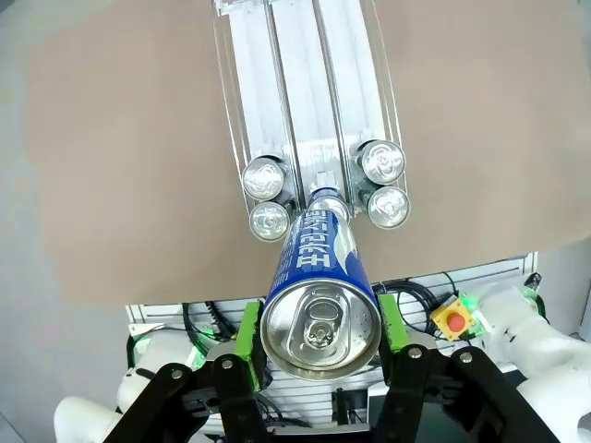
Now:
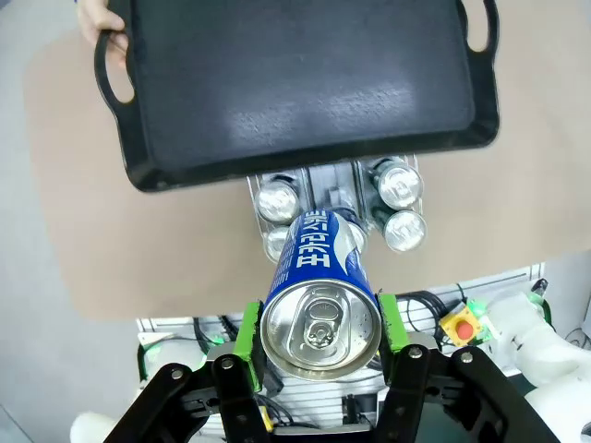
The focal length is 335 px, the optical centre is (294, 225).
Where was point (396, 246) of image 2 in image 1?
[380, 222]
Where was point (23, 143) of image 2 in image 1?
[22, 139]
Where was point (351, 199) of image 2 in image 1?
[338, 181]
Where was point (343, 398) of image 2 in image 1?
[333, 393]
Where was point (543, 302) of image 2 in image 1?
[536, 297]
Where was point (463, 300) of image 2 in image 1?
[454, 293]
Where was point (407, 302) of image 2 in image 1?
[397, 294]
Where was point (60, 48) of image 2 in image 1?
[62, 38]
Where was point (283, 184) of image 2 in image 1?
[270, 162]
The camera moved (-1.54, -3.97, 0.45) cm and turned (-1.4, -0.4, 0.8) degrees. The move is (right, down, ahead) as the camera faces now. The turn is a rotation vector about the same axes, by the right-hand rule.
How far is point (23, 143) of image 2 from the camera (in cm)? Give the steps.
Match in image 1: (22, 139)
Lens distortion: too large to triangulate
Estimated depth ≈ 142.2 cm
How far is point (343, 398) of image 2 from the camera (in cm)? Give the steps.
Match in image 1: (333, 393)
Lens distortion: too large to triangulate
Estimated depth ≈ 79.5 cm
